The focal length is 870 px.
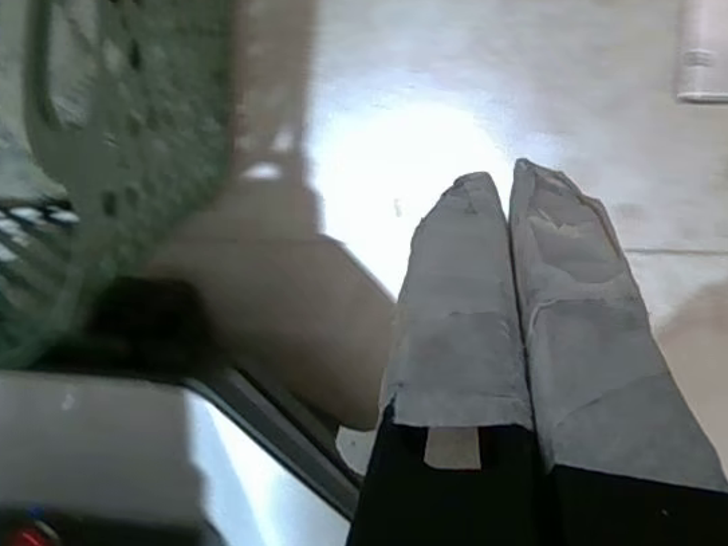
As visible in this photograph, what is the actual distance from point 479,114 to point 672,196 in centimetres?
17.7

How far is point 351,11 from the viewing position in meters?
0.737

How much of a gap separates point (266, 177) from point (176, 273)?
0.399 ft

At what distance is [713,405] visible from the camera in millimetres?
743

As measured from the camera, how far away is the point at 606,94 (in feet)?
2.335

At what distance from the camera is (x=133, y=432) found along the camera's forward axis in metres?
0.563

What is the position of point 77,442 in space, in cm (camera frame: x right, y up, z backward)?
(-18.1, -10.6, -57.1)

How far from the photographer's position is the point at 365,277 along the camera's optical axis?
78.1 cm

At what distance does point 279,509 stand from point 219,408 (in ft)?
0.246

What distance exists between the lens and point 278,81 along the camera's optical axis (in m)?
0.759

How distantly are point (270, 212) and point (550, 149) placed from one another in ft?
0.830

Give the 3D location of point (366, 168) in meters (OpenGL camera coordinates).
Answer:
(0.002, 0.092, -0.761)

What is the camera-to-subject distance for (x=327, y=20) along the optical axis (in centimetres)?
74.2

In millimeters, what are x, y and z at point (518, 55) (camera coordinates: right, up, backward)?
(129, 183, -719)

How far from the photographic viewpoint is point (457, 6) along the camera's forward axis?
720mm

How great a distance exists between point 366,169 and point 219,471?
308mm

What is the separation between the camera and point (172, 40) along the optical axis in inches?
23.90

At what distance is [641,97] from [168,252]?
17.25 inches
